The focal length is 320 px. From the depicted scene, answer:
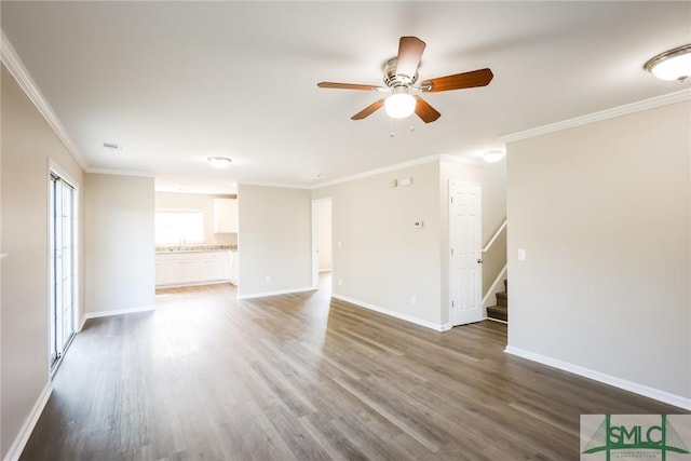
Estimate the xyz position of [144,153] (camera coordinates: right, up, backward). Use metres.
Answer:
(-2.71, 1.03, -4.26)

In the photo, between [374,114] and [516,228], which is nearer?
[374,114]

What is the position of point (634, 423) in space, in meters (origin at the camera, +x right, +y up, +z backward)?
(2.11, -1.41, -2.31)

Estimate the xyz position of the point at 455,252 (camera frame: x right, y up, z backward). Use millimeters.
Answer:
(1599, -315, -4613)

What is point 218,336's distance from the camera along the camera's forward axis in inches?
169

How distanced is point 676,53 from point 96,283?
721 cm

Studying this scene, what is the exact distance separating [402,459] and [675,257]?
2678 mm

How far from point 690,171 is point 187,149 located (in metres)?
5.01

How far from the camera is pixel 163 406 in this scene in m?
2.57

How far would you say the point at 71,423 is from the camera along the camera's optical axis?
2.34 meters

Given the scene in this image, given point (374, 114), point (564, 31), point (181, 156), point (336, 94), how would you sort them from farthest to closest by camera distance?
point (181, 156) → point (374, 114) → point (336, 94) → point (564, 31)

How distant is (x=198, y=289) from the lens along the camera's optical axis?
773cm

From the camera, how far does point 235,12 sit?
1.53m

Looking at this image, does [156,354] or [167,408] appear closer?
[167,408]

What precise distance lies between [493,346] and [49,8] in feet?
15.4

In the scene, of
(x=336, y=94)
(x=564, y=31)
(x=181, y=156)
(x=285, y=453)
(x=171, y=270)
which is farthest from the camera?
(x=171, y=270)

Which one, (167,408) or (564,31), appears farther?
(167,408)

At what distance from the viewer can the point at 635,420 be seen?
234 centimetres

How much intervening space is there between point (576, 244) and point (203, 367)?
3.97 metres

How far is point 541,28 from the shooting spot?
1.67 m

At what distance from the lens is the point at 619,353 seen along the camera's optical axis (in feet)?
9.31

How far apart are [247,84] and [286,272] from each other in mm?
5290

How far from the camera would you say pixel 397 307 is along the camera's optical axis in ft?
16.8
